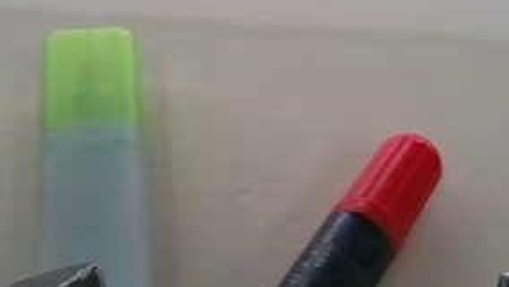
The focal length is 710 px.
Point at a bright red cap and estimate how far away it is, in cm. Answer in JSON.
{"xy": [395, 187], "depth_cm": 15.8}
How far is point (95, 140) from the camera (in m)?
0.166
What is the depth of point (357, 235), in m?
0.151
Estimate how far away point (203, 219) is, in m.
0.157
